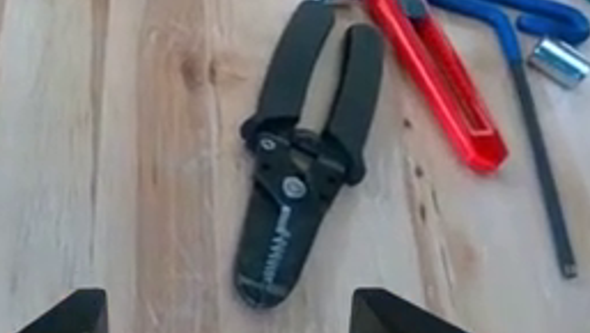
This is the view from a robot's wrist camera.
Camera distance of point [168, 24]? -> 32.3 centimeters
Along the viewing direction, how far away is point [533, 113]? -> 37.3 centimeters
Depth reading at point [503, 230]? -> 32.2 centimeters
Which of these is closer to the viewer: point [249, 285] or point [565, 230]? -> point [249, 285]
